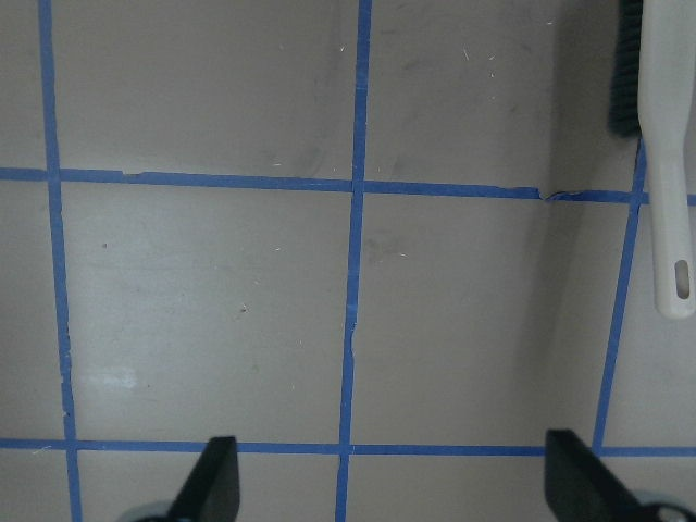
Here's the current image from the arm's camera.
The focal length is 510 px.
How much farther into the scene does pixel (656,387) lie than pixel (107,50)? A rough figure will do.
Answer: Depth difference is 81mm.
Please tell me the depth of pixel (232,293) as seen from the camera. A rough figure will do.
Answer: About 429mm.
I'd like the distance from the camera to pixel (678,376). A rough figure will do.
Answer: Estimated at 465mm.
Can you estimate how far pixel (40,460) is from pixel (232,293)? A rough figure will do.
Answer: Approximately 236mm.
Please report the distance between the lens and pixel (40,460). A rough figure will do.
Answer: About 452mm from the camera.
